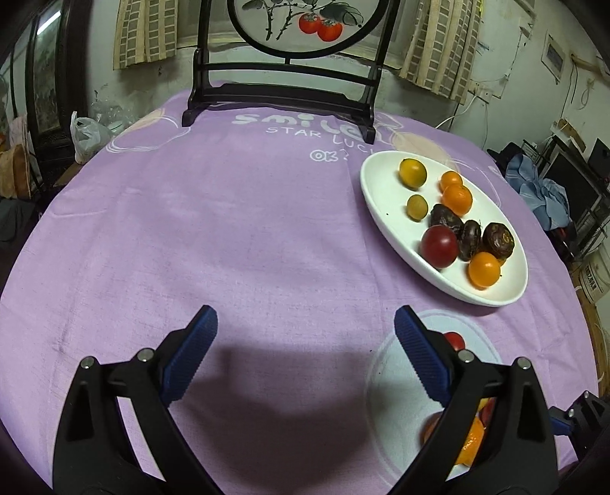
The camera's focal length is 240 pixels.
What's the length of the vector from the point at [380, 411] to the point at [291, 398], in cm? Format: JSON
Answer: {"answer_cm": 6.1}
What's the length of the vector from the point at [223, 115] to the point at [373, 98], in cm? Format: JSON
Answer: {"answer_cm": 29.0}
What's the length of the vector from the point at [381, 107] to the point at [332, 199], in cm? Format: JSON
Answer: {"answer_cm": 97.9}
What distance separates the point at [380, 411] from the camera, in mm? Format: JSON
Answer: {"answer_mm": 121}
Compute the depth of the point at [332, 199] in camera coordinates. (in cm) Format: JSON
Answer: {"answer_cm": 25.5}
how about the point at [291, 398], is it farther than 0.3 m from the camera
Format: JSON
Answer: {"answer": false}
